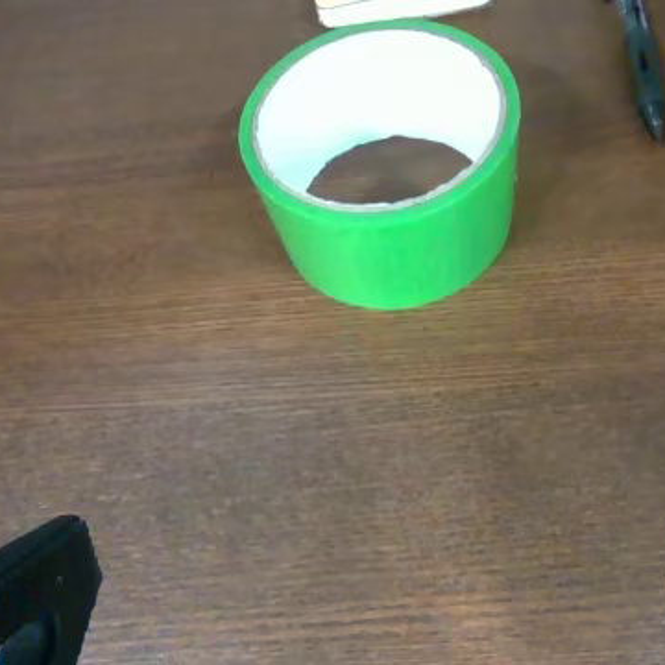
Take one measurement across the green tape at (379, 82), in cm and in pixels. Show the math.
Real size ≈ 8.1 cm
Edge pixels: (244, 164), (514, 164)
Size in pixels = 514 − 244 = 270 px
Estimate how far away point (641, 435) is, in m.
0.181
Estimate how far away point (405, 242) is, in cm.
17.8
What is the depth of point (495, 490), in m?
0.179
